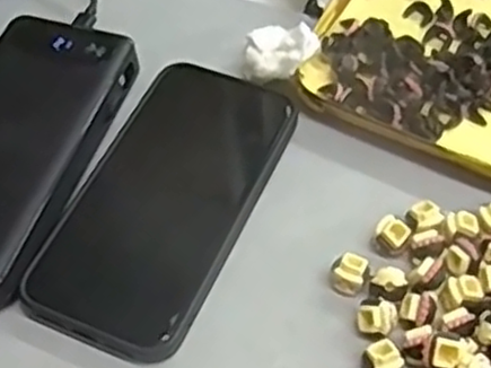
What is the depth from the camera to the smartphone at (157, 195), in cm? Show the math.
Edge pixels: (228, 76), (86, 343)
Physical span across the line of sight ~ 14.4 cm
Span in pixels = sqrt((228 - 86)**2 + (343 - 76)**2) = 302 px
Focal length ~ 790 px
Depth = focal length * physical span / span in pixels = 790 * 14.4 / 302 = 37.7 cm
